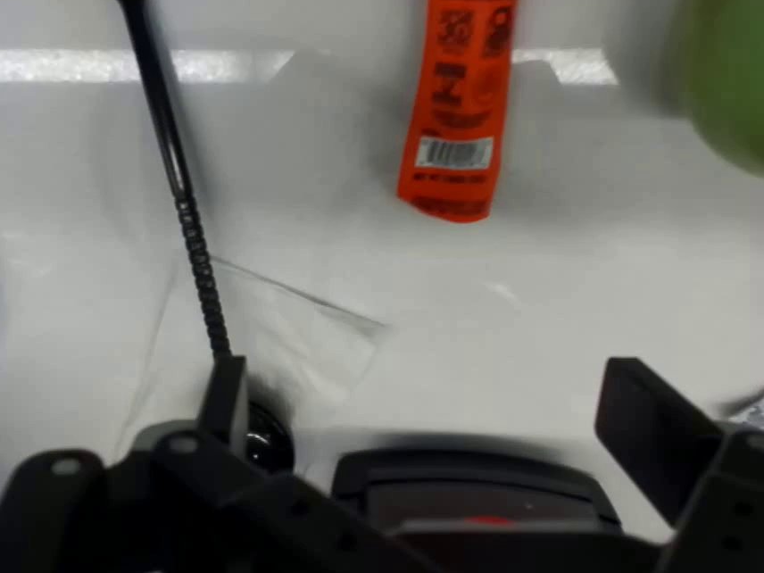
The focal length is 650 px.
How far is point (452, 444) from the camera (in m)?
0.277
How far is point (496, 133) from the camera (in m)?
0.201
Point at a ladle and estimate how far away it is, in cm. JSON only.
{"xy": [183, 197], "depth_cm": 22.3}
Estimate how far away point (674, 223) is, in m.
0.217
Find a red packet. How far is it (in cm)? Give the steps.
Pixel: (457, 108)
Edges: (415, 96), (506, 110)
Span in pixels = √((506 − 415)² + (110 − 96)²) = 92 px
Actual span ≈ 2.9 cm
Distance from the camera = focal length × actual span / span in pixels = 650 × 2.9 / 92 = 20.5 cm
